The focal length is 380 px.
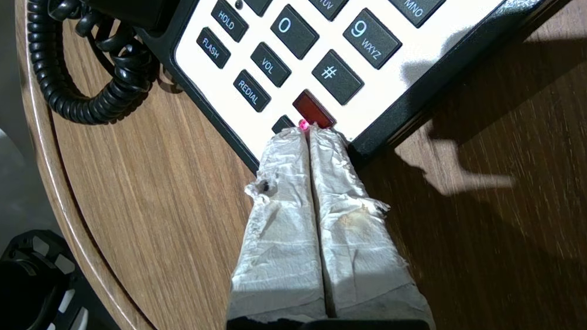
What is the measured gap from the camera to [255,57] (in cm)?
12.9

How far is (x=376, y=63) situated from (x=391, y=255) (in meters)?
0.056

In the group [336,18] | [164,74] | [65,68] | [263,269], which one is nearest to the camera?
[263,269]

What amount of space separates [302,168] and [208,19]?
70 millimetres

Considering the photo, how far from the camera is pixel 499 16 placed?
0.302 feet

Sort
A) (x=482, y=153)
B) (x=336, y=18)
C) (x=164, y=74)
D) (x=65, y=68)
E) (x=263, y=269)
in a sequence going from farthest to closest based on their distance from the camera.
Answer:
(x=65, y=68) > (x=164, y=74) > (x=482, y=153) > (x=336, y=18) > (x=263, y=269)

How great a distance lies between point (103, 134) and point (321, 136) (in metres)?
0.163

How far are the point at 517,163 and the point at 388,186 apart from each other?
46mm

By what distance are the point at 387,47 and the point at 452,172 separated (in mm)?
62

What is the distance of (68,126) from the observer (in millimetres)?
237

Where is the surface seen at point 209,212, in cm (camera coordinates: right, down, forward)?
(-4.5, 2.5, 19.9)

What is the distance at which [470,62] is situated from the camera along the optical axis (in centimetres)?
9.8

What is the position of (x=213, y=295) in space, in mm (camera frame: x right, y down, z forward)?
(-45, 73, 209)

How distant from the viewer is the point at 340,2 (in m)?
0.109

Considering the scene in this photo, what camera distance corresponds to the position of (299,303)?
7.1cm

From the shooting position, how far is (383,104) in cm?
11.2

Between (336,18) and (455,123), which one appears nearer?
(336,18)

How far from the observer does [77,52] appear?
0.717ft

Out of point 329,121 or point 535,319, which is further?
point 535,319

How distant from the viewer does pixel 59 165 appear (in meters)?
0.249

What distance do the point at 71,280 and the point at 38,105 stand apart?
308 mm

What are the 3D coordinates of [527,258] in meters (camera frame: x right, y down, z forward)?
(0.084, 0.034, 0.140)

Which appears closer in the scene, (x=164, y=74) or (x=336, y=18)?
(x=336, y=18)
